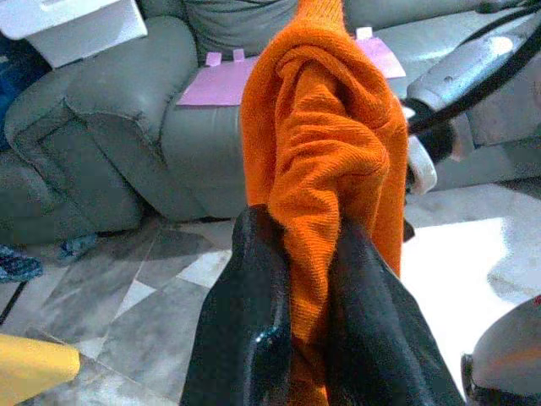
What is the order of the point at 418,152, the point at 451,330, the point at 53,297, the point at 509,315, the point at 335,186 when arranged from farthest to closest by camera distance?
the point at 53,297
the point at 451,330
the point at 509,315
the point at 418,152
the point at 335,186

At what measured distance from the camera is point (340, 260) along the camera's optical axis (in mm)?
65

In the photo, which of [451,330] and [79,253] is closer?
[451,330]

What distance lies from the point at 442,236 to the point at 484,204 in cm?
17.9

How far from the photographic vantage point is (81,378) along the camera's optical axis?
0.875 m

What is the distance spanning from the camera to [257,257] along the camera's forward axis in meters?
0.064

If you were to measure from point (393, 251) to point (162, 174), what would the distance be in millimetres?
922

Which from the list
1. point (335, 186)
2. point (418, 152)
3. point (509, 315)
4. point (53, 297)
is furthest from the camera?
point (53, 297)

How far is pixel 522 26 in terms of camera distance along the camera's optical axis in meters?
0.208

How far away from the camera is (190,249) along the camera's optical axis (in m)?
1.094

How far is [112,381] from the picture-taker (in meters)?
0.856

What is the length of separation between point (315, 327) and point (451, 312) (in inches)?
36.12

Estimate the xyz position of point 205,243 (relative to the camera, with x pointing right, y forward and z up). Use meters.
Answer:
(-0.217, 1.103, -0.133)

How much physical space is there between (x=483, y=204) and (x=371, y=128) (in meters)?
1.118

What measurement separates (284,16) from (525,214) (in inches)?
37.58

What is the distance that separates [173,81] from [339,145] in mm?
1016

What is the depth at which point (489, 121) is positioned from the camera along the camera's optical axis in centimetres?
21.8

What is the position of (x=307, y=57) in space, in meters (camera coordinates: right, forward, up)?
(0.008, 0.082, 0.035)

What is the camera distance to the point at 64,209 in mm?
1029

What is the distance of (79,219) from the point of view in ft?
3.519

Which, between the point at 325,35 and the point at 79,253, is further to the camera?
the point at 79,253

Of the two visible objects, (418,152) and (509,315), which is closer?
(418,152)

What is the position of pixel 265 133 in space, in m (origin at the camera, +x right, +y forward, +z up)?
(-0.002, 0.099, 0.020)
